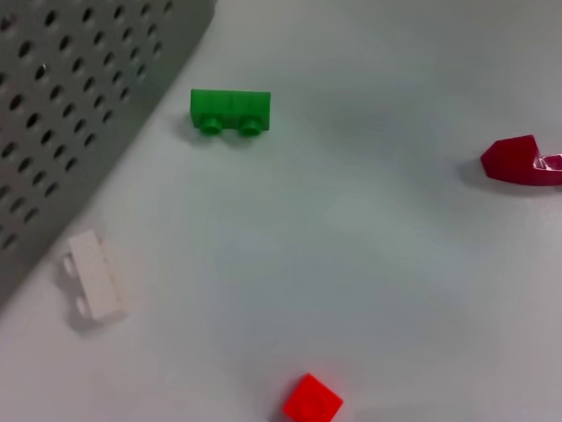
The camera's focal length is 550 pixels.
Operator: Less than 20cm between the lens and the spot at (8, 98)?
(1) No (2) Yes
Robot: 2
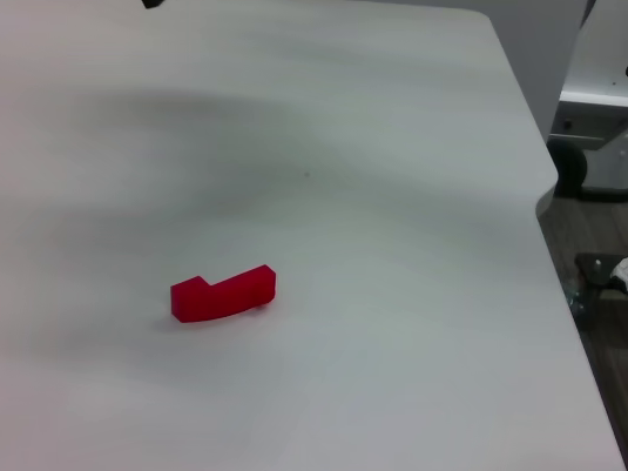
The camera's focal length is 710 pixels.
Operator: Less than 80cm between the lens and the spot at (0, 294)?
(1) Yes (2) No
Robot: 1
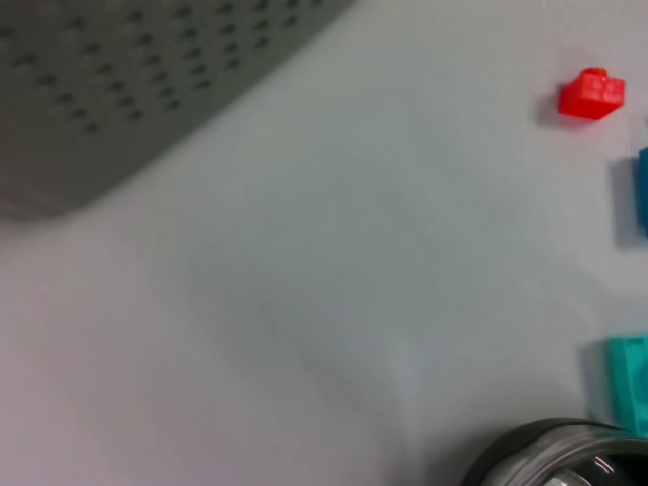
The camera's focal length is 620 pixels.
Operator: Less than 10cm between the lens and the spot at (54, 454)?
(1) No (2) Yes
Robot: 1
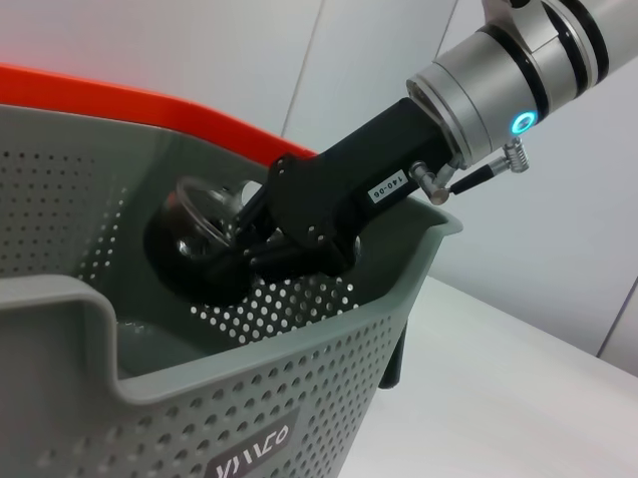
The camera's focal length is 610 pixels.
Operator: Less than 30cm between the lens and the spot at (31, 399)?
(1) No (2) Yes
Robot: 2
